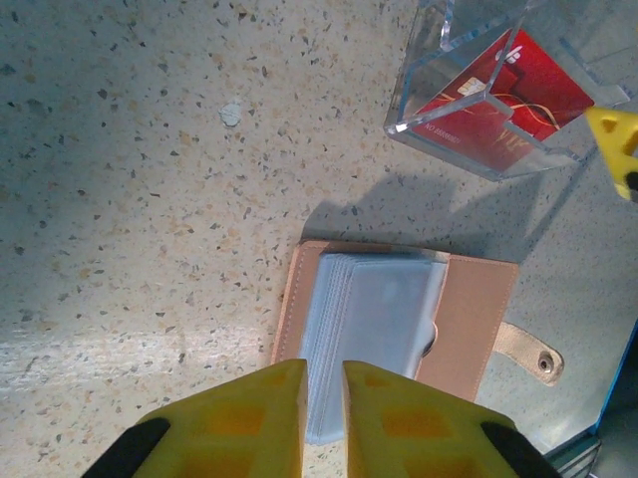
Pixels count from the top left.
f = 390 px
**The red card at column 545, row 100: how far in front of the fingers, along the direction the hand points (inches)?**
4.7 inches.

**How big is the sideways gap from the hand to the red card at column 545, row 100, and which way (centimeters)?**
Right 10.1 centimeters.

